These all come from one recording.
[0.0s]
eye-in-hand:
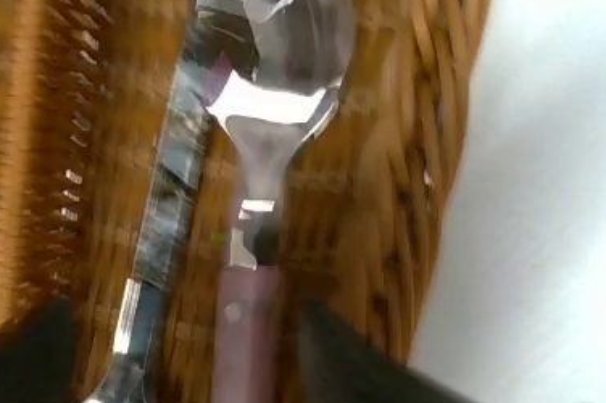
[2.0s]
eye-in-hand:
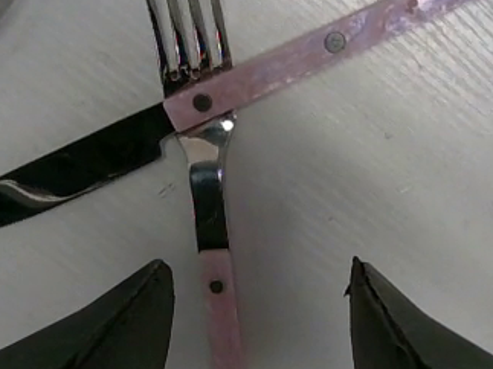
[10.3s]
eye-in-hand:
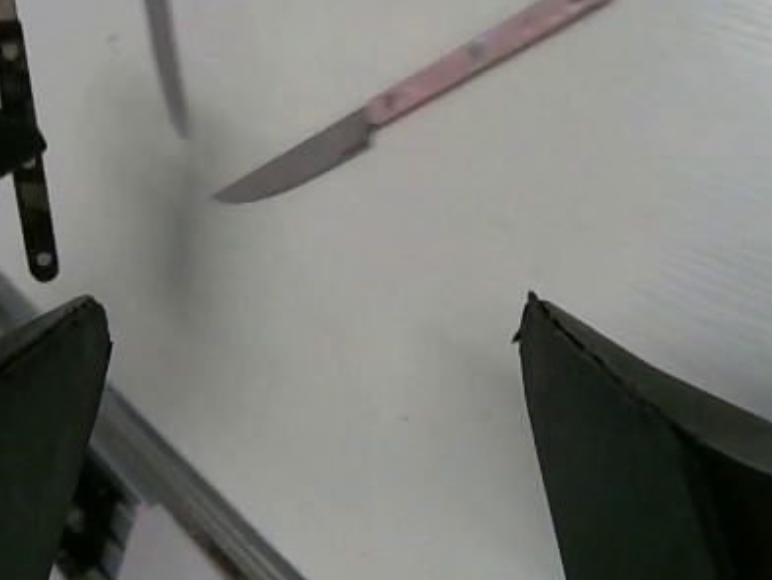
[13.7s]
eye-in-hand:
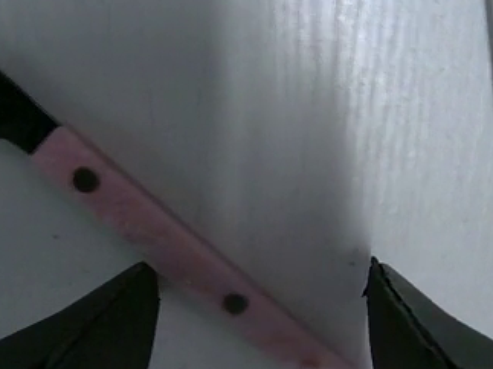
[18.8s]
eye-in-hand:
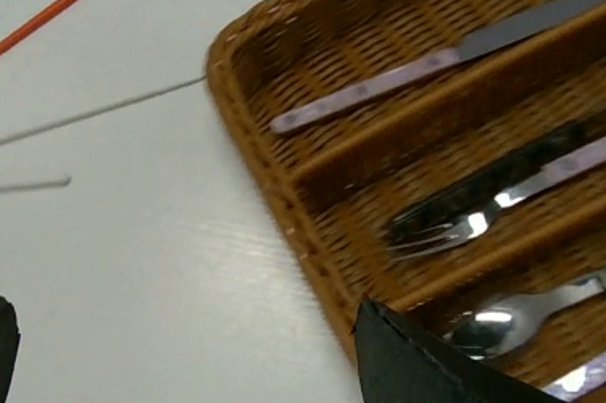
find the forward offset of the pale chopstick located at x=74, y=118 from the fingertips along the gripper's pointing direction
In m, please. About 0.273 meters
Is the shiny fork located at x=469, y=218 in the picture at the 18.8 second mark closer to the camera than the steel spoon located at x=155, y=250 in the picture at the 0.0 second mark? No
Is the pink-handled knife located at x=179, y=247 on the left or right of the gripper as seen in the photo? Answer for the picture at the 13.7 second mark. Left
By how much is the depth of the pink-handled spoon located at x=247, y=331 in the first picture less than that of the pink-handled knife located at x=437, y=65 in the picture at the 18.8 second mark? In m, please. 0.183 meters
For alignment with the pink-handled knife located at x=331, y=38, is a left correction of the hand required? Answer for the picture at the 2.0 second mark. No
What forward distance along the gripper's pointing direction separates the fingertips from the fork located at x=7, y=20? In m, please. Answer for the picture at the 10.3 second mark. About 0.170 meters
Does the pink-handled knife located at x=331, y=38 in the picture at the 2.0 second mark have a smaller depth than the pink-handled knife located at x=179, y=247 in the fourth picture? No
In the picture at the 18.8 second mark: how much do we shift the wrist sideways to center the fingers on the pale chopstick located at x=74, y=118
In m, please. Left 0.094 meters
